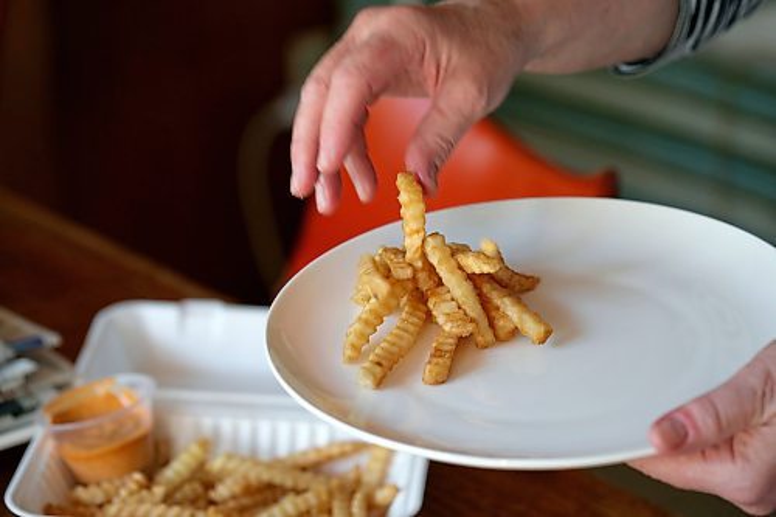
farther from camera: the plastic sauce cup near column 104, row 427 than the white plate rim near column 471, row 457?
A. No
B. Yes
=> B
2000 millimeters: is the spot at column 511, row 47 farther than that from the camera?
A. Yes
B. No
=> B
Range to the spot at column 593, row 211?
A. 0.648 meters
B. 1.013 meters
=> B
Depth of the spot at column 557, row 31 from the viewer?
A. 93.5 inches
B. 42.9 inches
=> B
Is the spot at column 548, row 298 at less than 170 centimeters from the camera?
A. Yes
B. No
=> A
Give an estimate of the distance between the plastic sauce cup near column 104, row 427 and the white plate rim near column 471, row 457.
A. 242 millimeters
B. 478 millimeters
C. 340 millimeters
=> C
